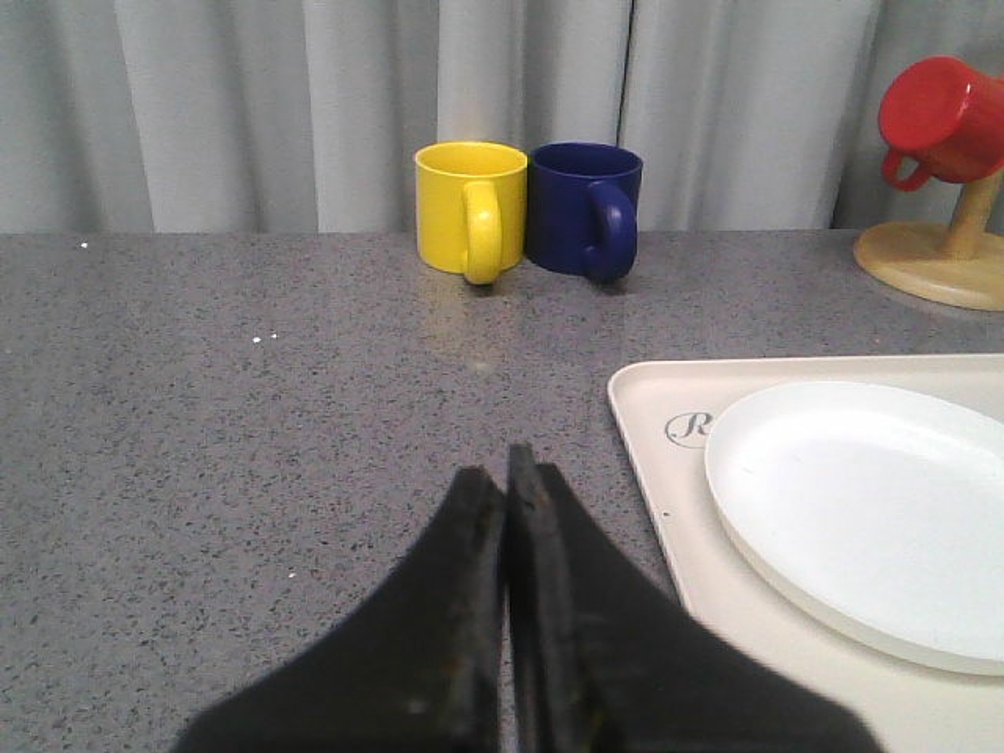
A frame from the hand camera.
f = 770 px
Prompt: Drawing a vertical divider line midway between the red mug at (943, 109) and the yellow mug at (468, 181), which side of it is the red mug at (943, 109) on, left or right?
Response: right

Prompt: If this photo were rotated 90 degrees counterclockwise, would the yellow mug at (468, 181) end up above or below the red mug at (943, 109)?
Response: below

